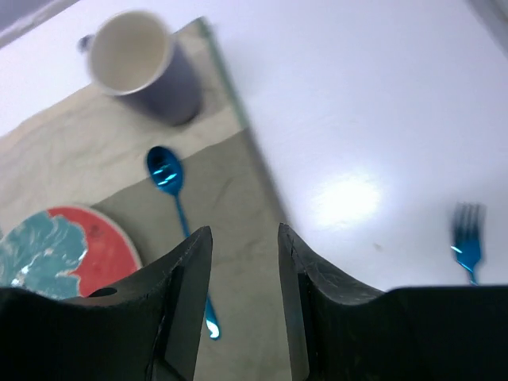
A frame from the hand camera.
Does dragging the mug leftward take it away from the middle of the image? yes
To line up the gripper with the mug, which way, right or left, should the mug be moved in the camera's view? right
